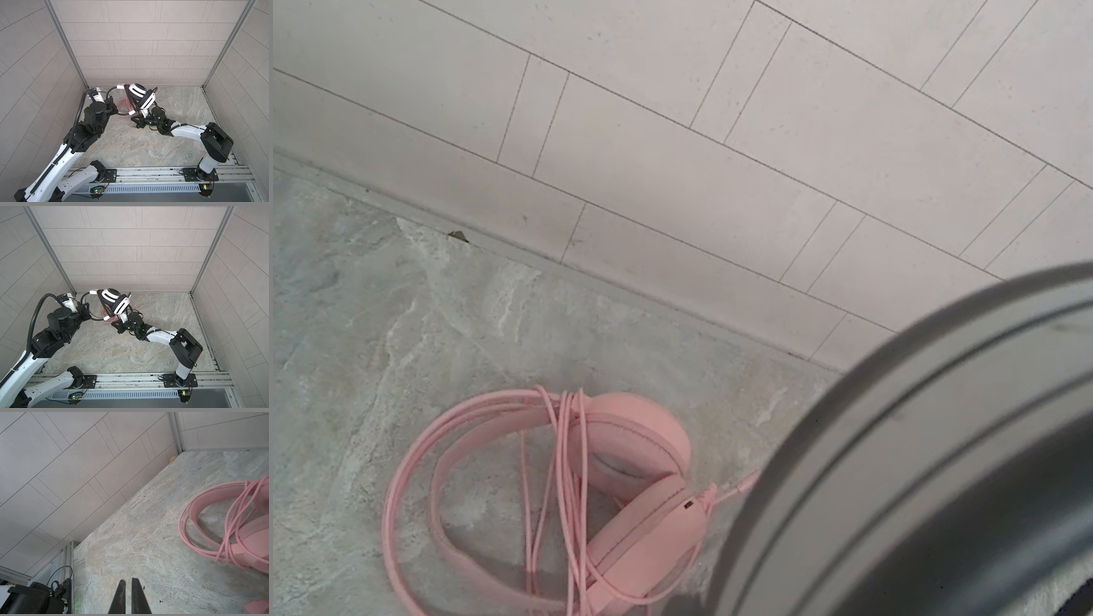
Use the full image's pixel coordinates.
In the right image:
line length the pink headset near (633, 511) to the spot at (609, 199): 32.6 cm
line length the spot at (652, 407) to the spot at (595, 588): 12.5 cm
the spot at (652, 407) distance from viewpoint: 51.5 cm
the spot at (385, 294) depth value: 58.9 cm
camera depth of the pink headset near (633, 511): 46.0 cm
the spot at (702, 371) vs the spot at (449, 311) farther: the spot at (702, 371)
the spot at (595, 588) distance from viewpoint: 45.2 cm
